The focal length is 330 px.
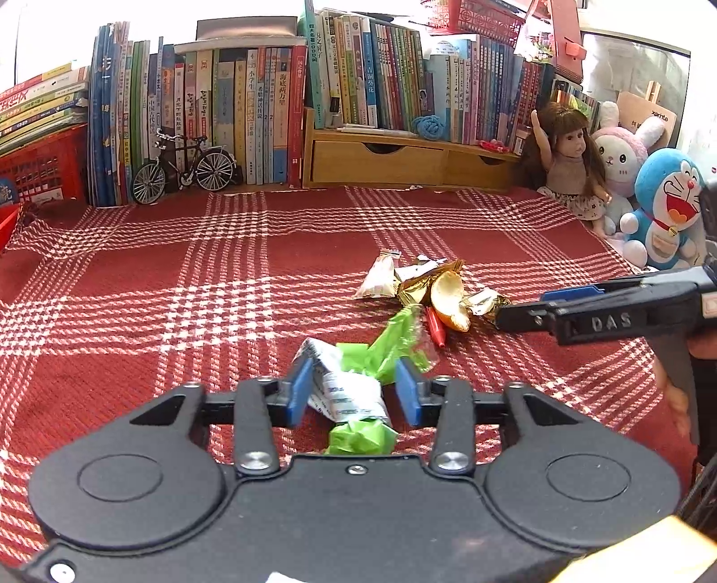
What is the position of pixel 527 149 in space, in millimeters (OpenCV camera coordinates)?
(343, -269, 572)

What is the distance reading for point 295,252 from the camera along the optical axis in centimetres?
33.2

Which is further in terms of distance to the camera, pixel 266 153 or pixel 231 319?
pixel 266 153

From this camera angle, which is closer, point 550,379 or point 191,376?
point 191,376

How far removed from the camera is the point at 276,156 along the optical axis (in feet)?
1.687

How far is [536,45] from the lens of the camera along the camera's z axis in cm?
57.2

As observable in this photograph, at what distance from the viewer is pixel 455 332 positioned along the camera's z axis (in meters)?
0.261

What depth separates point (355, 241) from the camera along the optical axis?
14.51 inches

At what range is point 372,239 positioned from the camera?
1.244 feet

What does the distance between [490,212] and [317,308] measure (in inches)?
14.79

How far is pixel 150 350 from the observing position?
202 mm

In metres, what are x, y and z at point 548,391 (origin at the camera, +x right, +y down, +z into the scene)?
(0.144, 0.082, 0.212)

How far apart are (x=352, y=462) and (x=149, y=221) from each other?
1.376ft

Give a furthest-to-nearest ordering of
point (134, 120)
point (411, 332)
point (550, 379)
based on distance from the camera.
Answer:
point (134, 120)
point (550, 379)
point (411, 332)

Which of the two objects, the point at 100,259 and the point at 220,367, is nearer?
the point at 220,367

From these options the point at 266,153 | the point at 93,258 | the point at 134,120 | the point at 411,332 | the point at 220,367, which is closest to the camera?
the point at 411,332

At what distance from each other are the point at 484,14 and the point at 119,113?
2.258ft

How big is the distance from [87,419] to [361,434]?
0.565 ft

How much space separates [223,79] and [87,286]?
14.59 inches

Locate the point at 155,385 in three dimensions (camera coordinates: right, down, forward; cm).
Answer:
(-12.9, 6.6, 17.9)

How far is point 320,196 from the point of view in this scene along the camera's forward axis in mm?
474

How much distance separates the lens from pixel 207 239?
1.109 feet

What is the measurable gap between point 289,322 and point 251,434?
7.09 inches
